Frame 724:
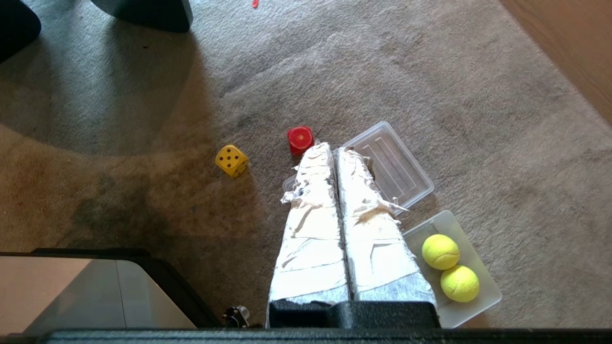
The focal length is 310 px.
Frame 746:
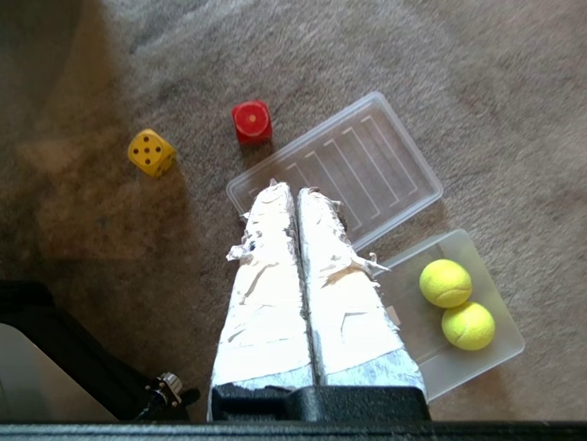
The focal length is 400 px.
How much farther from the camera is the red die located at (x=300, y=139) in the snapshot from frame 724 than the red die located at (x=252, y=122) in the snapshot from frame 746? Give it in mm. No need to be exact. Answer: 89 millimeters
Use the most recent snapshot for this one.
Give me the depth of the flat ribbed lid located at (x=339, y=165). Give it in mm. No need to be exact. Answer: 589 millimeters
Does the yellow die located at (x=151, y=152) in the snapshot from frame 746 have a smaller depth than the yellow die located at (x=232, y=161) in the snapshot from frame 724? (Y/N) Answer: Y
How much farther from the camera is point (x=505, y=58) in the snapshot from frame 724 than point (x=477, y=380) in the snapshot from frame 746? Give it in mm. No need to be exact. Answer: 122 millimeters
